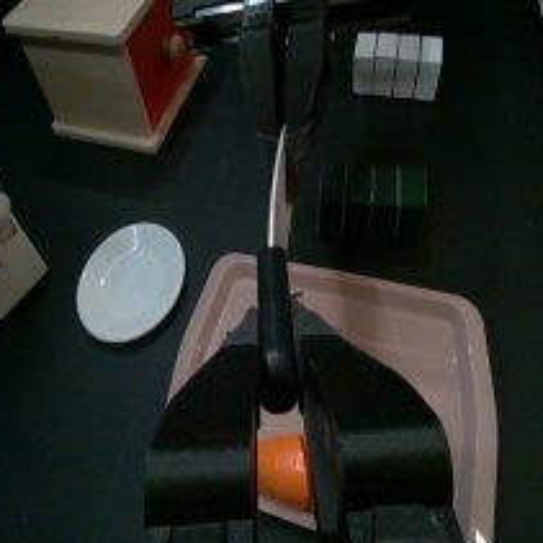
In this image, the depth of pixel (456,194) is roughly 36.2 centimeters.
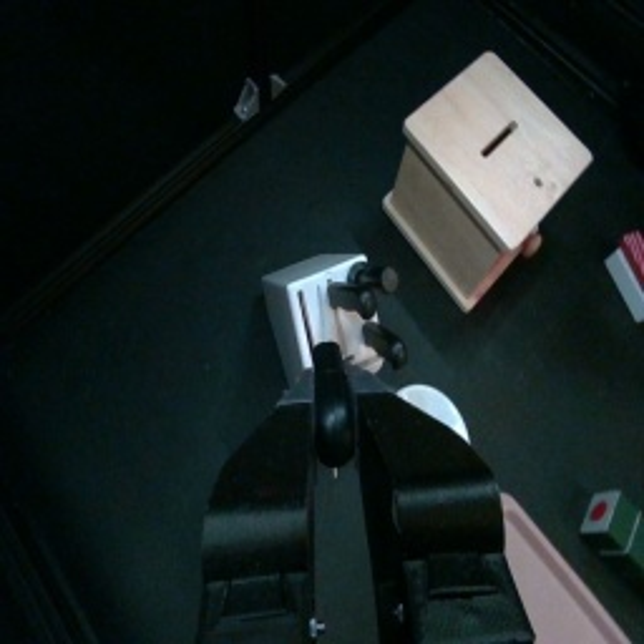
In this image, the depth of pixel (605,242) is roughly 48.6 centimeters.
